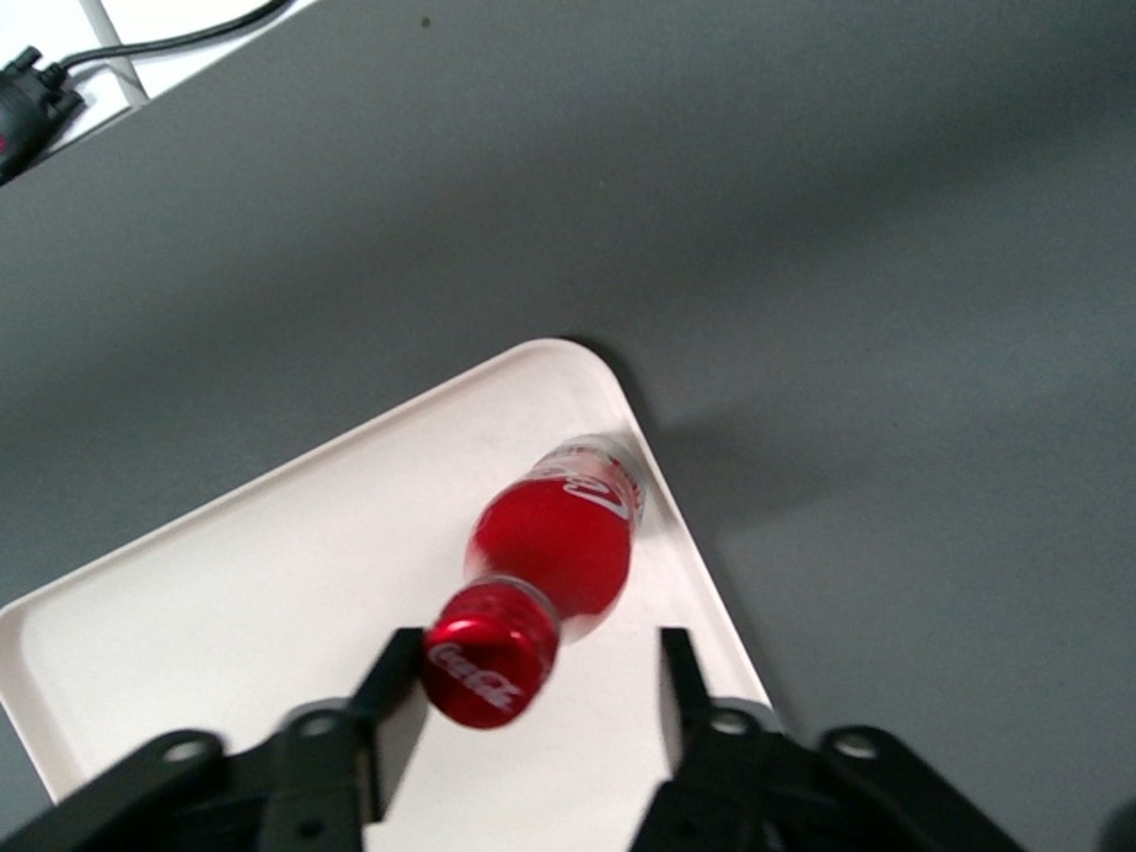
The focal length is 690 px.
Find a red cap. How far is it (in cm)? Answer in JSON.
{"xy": [494, 638], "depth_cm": 13.3}
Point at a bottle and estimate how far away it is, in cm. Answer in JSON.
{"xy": [551, 542], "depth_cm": 17.9}
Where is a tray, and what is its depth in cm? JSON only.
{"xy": [254, 607], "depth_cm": 34.5}
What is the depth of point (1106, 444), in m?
0.289
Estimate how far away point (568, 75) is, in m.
0.302
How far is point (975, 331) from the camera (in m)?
0.291
